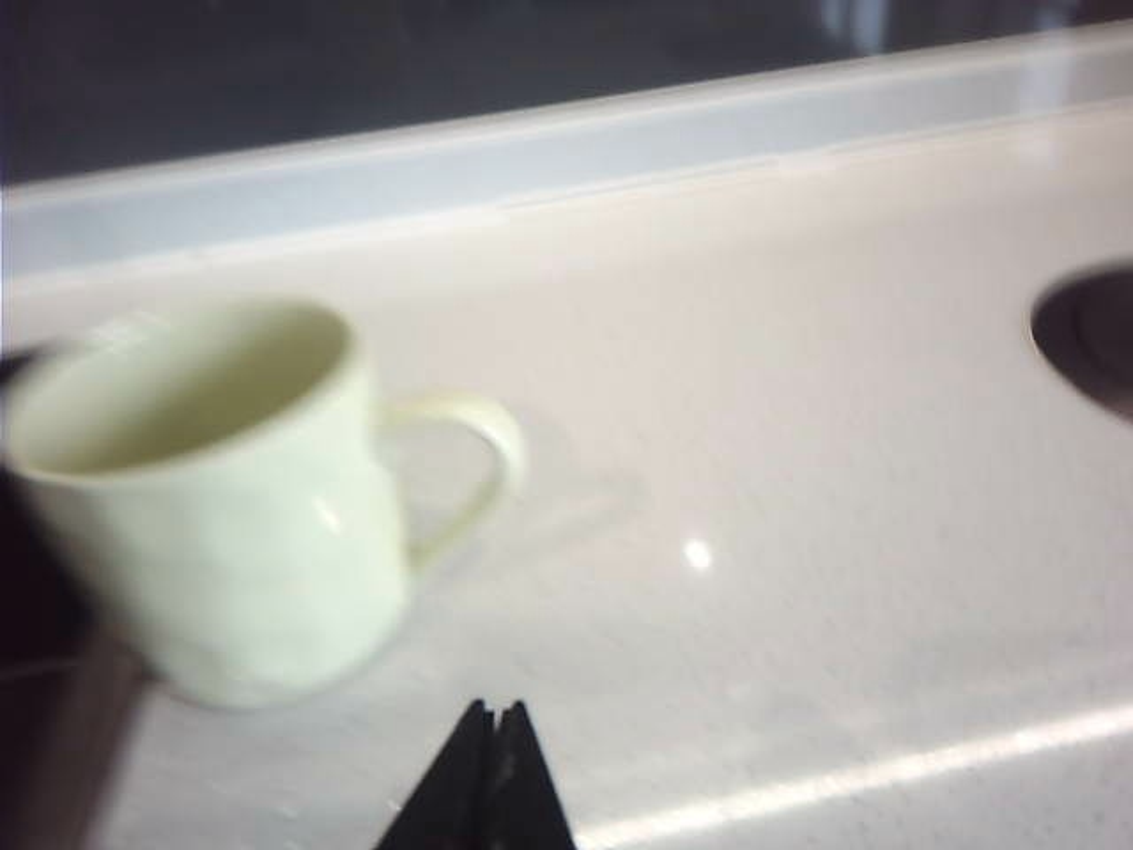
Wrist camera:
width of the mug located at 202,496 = 8.8 cm
